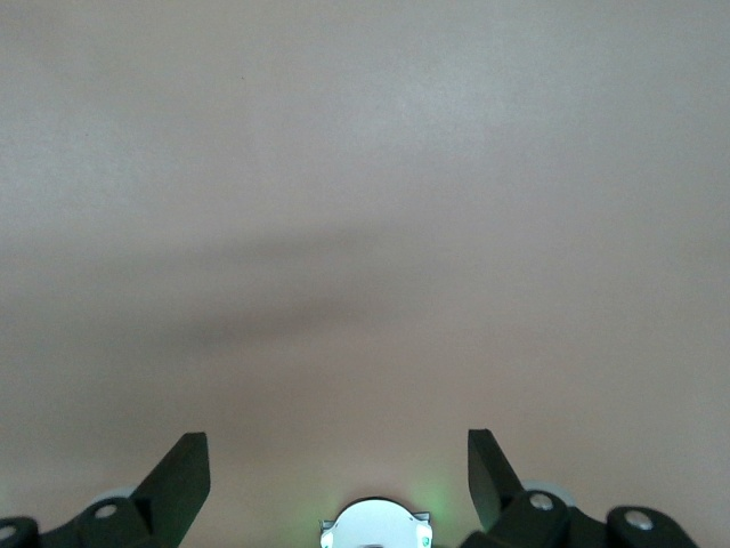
Please tell me whether pixel (603, 64) or pixel (268, 493) is farther from the camera. -> pixel (268, 493)
How far is pixel (226, 331) from where the picture was taken? Give it in cm. Digits only. -> 66.6
How far away does pixel (681, 451) sit from the point where this was shot? Give it in cm. Digits only. -> 70.6
What is the direct line distance between pixel (537, 357) and pixel (226, 331)? Give it in cm. Digits only. -> 47.4
How far would I have to move to get from pixel (603, 64) to pixel (327, 384) in a straight line? Give it in cm. Digits only. -> 58.4
Say whether pixel (518, 297) is located less than 90 cm from the camera that shot this. Write 1 for yes and 0 for no. -> 1
Let me know the depth of pixel (537, 357). Give it in cm. Digits only. -> 66.9
